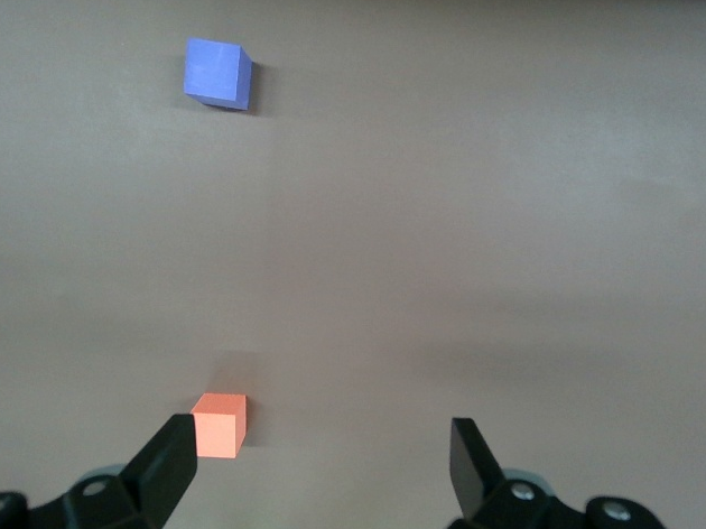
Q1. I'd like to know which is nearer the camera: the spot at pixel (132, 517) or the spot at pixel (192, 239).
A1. spot at pixel (132, 517)

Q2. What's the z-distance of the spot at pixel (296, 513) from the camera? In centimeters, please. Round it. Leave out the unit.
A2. 66

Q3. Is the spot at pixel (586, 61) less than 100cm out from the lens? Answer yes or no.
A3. Yes.

